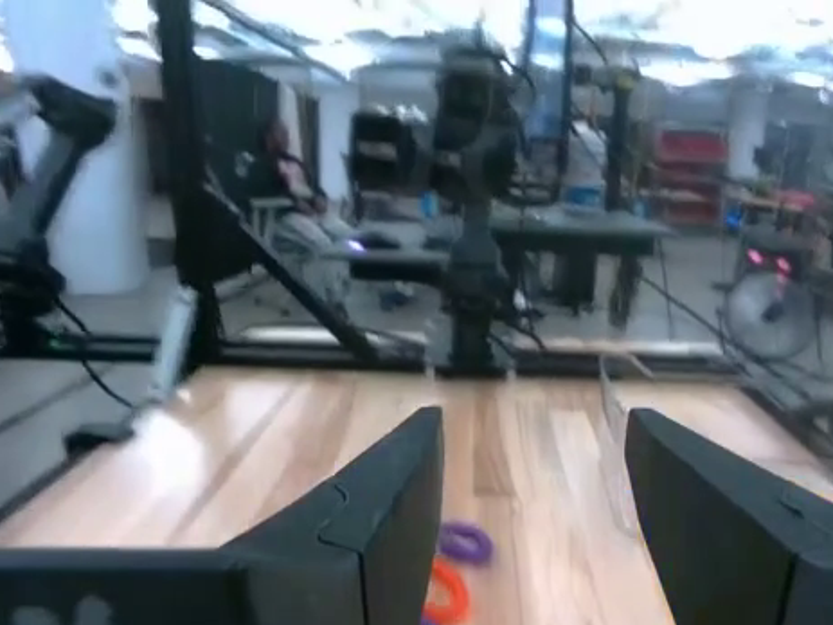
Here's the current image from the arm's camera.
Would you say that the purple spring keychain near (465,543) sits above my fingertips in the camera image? no
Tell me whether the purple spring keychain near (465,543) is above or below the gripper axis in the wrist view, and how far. down by 25.4cm
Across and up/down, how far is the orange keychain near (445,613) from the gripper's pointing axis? left by 3.3cm; down by 24.9cm
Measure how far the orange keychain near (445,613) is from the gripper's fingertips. 31.7cm
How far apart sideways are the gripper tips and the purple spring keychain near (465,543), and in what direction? left by 2.2cm
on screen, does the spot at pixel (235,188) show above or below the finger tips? above
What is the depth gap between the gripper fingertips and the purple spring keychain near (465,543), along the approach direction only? 26.4cm
